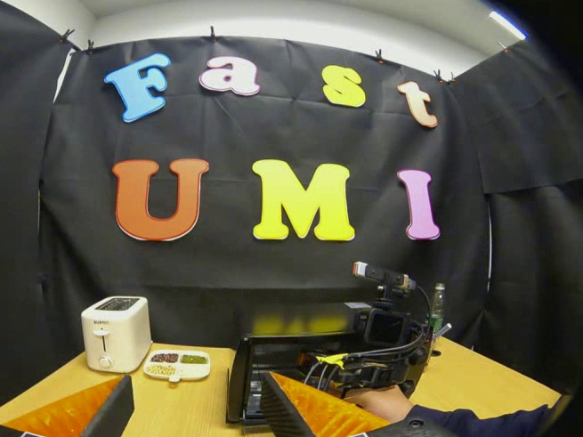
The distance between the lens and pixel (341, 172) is 37.5 in.
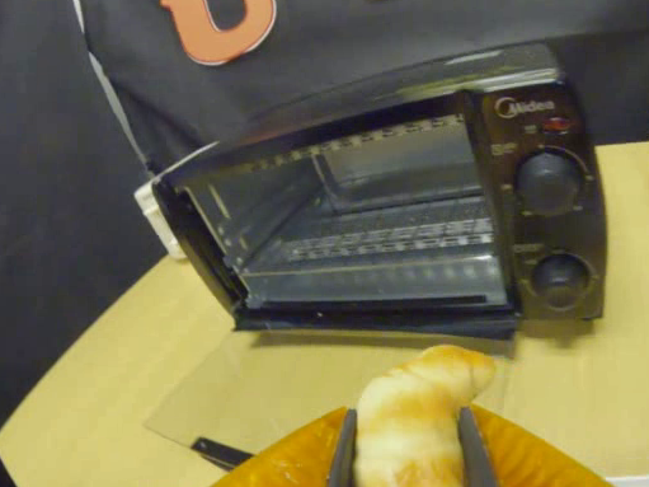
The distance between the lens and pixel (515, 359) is 10.4 in.
